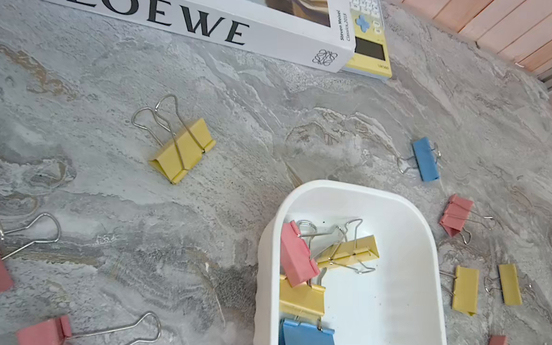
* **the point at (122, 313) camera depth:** 226 mm
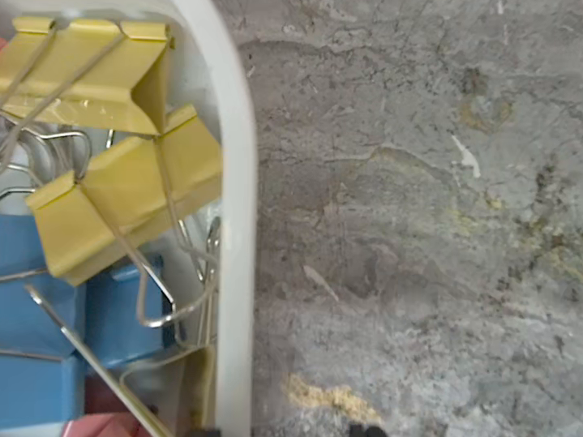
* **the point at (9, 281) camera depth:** 146 mm
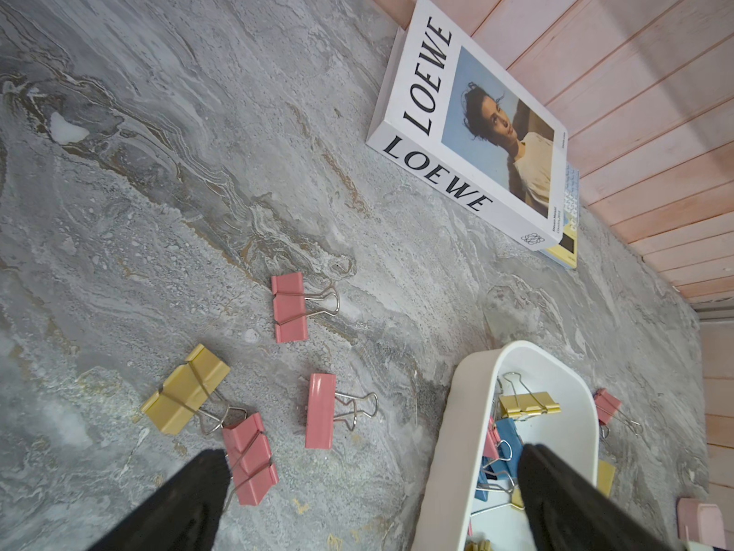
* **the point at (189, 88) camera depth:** 256 mm
